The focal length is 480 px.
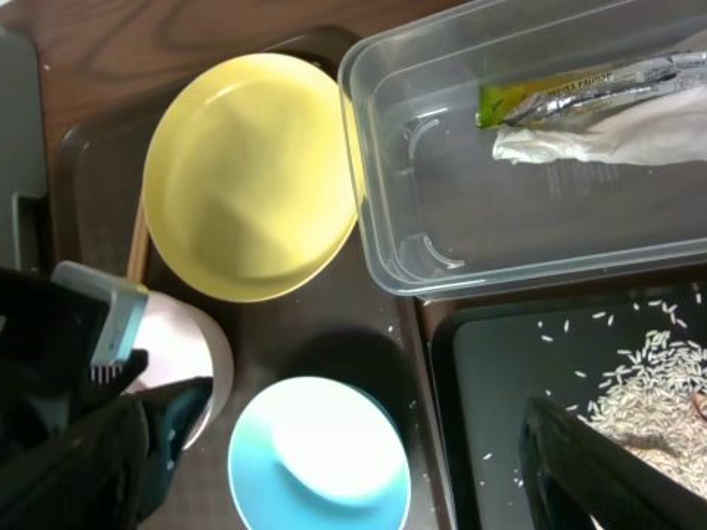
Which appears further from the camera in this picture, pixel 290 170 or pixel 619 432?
pixel 290 170

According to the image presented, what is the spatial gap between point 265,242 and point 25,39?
330 millimetres

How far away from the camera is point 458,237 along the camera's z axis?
32.1 cm

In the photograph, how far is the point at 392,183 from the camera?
32.0cm

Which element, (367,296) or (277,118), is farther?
(277,118)

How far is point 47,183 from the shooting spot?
43.3 centimetres

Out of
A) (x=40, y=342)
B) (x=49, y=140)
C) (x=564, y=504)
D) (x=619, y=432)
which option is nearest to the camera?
(x=564, y=504)

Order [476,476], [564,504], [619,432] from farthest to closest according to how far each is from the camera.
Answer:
[476,476] → [619,432] → [564,504]

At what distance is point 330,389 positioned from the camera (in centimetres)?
31.2

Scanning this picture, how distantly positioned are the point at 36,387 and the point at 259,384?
0.558ft

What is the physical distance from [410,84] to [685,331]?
215mm

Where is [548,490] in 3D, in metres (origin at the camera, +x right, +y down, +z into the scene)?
(0.034, 0.040, 0.085)

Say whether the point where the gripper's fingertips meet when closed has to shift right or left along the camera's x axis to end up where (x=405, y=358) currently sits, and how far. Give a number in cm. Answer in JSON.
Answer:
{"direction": "right", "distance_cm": 4.1}

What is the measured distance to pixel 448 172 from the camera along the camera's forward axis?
32.5 cm

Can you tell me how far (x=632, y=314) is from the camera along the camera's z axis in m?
0.291

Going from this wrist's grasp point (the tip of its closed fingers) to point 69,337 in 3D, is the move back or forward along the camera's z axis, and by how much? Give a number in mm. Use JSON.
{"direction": "forward", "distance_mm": 111}

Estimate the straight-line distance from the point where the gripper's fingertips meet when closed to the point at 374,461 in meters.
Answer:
0.253

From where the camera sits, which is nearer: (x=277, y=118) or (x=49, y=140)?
(x=277, y=118)

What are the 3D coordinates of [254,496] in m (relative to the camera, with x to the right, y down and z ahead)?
(-0.067, 0.155, 0.316)

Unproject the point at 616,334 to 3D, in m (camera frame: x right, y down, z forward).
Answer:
(0.157, 0.042, 0.293)

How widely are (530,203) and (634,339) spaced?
10.0 centimetres

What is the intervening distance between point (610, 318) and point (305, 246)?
204 mm

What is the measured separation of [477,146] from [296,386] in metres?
0.199

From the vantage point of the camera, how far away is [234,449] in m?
0.311

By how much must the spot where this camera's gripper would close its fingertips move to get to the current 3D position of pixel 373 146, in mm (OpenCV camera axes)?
(16, -98, 161)

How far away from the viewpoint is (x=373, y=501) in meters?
0.324

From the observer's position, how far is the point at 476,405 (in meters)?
0.313
